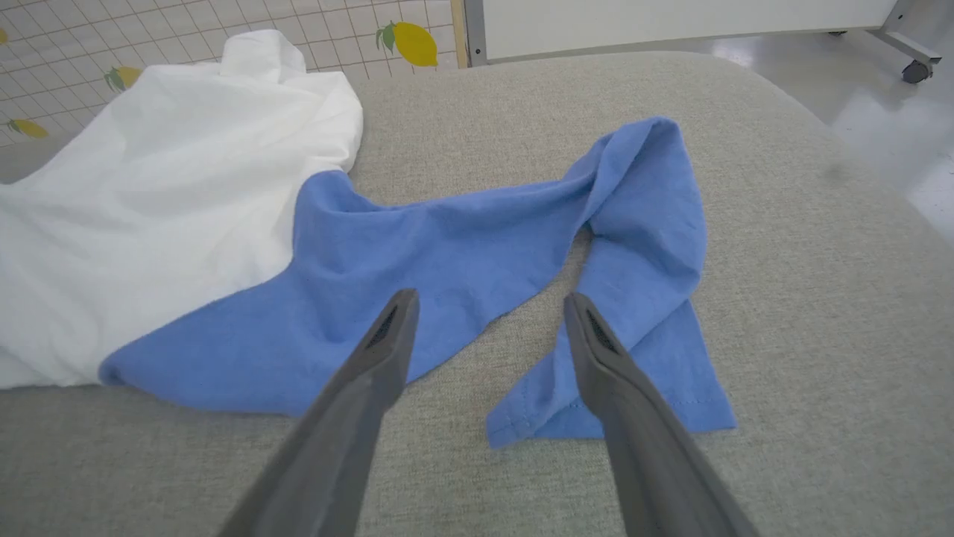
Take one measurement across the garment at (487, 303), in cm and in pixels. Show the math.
Real size ~ 26.4 cm
Edge pixels: (104, 361), (699, 271)
Size in pixels = sqrt((699 - 104)**2 + (361 - 271)**2) = 602 px
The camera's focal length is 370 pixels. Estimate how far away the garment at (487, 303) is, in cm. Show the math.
Depth = focal length * real size / size in pixels = 370 * 26.4 / 602 = 16.2 cm
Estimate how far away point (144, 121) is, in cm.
24.0
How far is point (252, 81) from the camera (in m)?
0.258
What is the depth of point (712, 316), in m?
0.171
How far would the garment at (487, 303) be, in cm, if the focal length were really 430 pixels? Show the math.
Depth = focal length * real size / size in pixels = 430 * 26.4 / 602 = 18.9 cm
